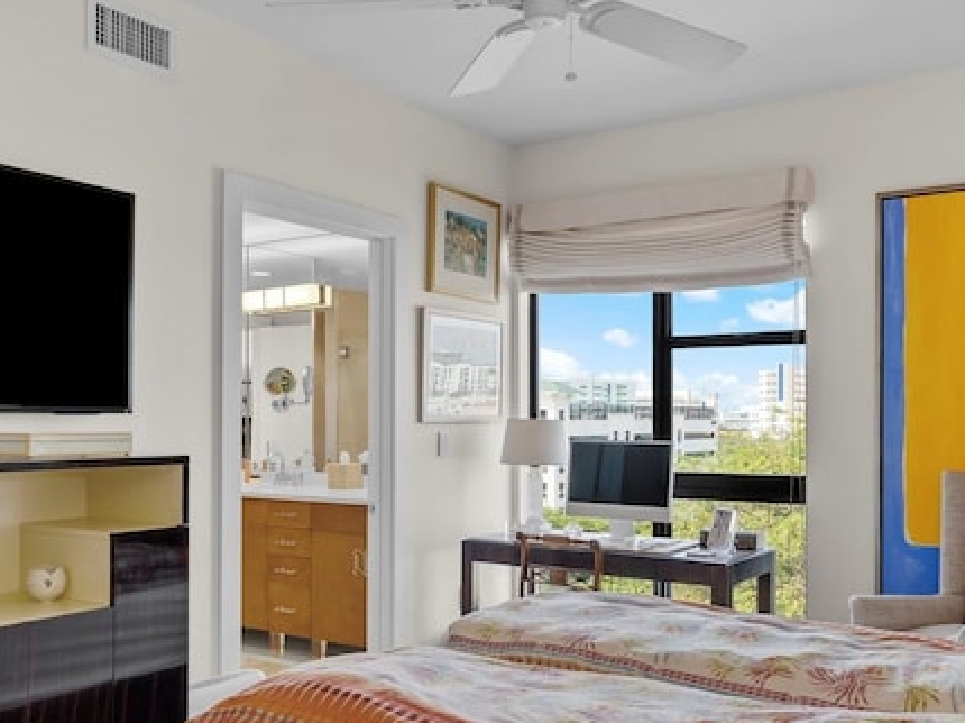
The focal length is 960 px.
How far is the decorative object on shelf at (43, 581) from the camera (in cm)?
262.1
